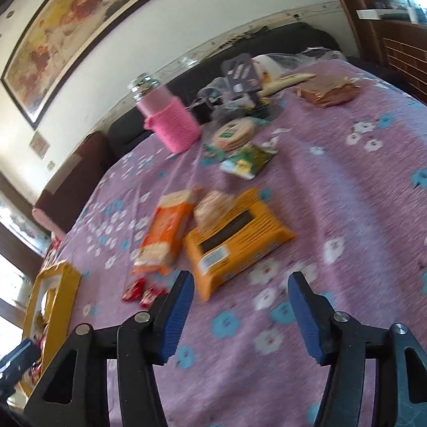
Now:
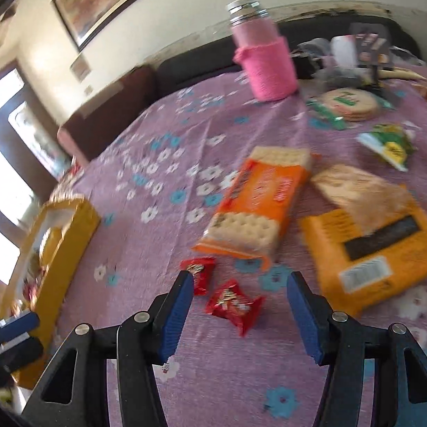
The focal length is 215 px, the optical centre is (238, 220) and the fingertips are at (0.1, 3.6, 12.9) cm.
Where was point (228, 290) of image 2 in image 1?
[148, 291]
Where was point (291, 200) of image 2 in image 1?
[178, 227]
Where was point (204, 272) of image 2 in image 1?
[138, 286]
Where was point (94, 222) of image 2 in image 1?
[77, 279]
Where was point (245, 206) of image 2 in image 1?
[153, 239]
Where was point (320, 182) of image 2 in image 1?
[196, 209]
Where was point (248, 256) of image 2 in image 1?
[156, 268]
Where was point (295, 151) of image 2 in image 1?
[184, 192]
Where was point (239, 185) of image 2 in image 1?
[151, 227]
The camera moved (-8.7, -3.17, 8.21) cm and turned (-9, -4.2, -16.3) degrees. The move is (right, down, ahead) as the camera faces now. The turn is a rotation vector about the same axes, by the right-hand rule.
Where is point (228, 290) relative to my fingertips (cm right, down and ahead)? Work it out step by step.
Same point in image 1: (148, 291)
Lens distortion: too large to triangulate
Depth: about 13.7 cm
Right of the camera: about -0.7 cm
Down from the camera: about 4.6 cm
From the fingertips = (right, down, depth) - fingertips = (-0.7, 4.6, 13.7) - (0.1, 3.6, 12.9) = (-0.8, 1.0, 0.8) cm
Is that point where the fingertips would close? maybe
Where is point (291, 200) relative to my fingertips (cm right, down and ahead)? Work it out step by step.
Same point in image 1: (178, 227)
Lens distortion: small
Corrected for the turn = (178, 227) rotated by (9, 4.2, 16.3) degrees = (199, 179)
Parallax in x = 199 - 291 = -92 px
Pixels from centre = 199 - 238 = -39 px
Depth = (focal length * move right - pixels from centre * move ahead) / parallax = (215 * (-8.7) - (-39) * 8.21) / (-92) = (-1870.5 - (-320.19)) / (-92) = -1550.31 / (-92) = 16.9 cm
Right of the camera = (x - centre x) * depth / focal length = (291 - 238) * 16.9 / 215 = 4.2 cm
Down from the camera = (y - centre y) * depth / focal length = (200 - 220) * 16.9 / 215 = -1.6 cm
From the fingertips = (right, down, depth) - fingertips = (4.2, -1.6, 16.9) - (0.1, 3.6, 12.9) = (4.1, -5.2, 4.0) cm
Is that point where the fingertips would close? no
